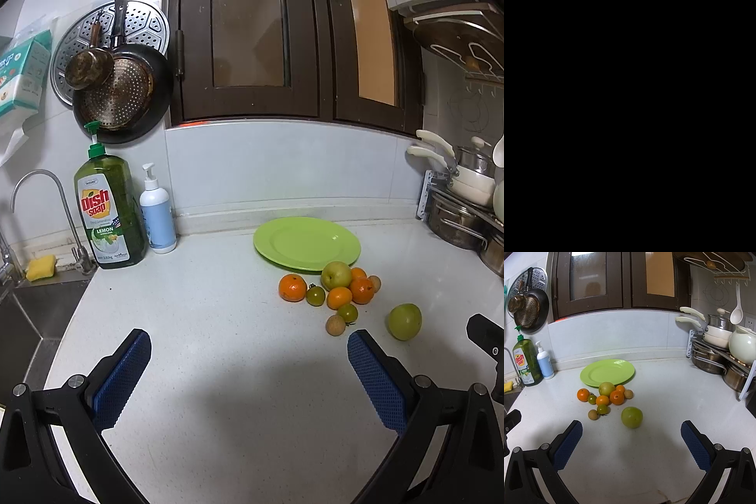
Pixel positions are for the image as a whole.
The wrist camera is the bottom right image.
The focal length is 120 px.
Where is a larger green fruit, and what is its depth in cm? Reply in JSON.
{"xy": [632, 417], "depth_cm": 24.8}
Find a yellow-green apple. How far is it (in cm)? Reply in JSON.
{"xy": [606, 388], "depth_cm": 33.5}
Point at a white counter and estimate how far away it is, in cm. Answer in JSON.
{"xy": [659, 399], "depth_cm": 35.0}
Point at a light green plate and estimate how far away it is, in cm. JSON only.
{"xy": [607, 372], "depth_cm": 47.7}
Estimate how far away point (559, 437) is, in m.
0.073
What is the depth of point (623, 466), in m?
0.190
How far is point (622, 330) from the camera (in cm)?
50.5
